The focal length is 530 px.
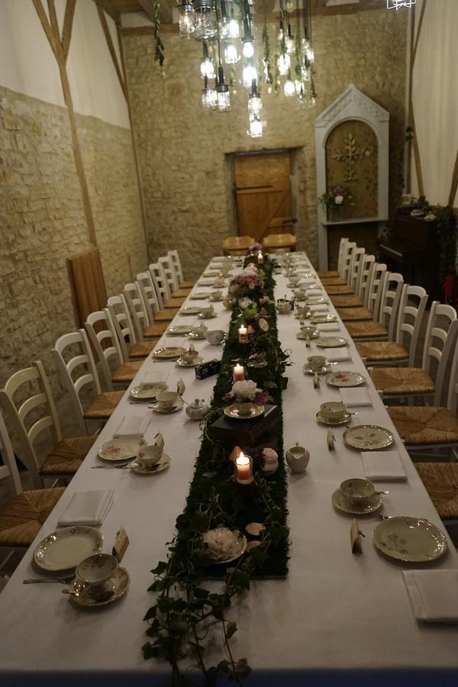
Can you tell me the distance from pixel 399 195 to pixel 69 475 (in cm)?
853

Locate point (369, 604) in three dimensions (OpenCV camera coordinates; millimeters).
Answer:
(392, 731, 1491)

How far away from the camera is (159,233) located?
33.2ft

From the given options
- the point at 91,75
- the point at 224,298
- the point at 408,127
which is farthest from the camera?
the point at 408,127

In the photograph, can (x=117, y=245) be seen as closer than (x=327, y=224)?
Yes

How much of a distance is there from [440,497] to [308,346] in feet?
4.96

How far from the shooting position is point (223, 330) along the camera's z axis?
171 inches

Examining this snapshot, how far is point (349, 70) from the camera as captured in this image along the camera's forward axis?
9.18 meters

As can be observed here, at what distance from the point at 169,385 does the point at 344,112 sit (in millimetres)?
7592

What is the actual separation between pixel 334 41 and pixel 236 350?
7720mm

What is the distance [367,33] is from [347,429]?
349 inches

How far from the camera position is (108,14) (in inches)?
333

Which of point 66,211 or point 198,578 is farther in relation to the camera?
point 66,211

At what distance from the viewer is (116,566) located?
163 centimetres

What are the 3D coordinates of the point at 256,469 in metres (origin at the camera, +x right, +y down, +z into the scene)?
(0.11, 0.49, 2.07)

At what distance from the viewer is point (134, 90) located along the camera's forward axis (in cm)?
938

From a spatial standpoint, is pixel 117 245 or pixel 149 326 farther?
pixel 117 245

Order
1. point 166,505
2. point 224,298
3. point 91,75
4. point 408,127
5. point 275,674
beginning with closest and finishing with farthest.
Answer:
point 275,674 → point 166,505 → point 224,298 → point 91,75 → point 408,127

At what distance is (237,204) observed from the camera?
10.1m

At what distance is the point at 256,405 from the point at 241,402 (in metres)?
0.07

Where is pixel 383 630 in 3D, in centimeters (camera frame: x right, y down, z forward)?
(41, 76, 141)

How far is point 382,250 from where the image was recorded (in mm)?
8453

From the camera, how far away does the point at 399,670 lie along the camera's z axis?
1304mm
